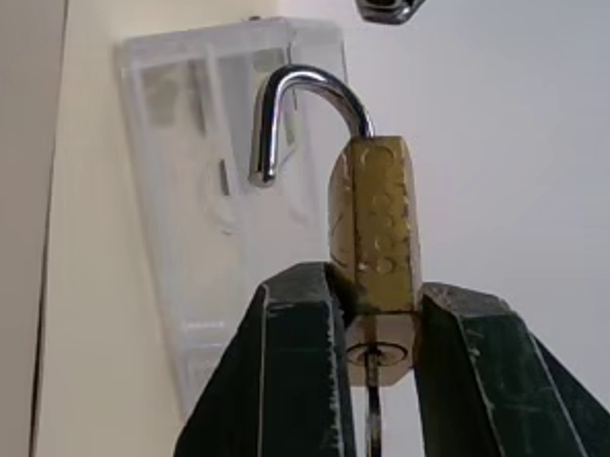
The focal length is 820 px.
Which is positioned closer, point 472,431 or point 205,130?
point 472,431

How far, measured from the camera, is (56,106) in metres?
0.329

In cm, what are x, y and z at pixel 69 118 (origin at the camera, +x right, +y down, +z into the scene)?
(-9.7, -4.5, 33.7)

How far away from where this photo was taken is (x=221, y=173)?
0.398m

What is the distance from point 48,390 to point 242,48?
185 mm

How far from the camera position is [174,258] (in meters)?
0.407

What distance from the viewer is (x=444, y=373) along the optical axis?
84mm

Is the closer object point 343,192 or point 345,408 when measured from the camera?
point 345,408

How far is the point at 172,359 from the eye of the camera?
41.7cm

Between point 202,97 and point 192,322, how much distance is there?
0.368 feet

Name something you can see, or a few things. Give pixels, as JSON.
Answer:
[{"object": "key ring", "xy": [371, 449]}]

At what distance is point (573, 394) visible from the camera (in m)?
0.072

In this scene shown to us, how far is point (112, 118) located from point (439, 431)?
32.4 cm

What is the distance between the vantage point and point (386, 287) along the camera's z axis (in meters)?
0.094

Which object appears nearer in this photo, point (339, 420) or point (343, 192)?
point (339, 420)

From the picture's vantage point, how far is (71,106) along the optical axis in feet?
1.118

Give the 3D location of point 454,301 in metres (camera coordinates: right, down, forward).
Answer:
(0.017, 0.008, 0.094)
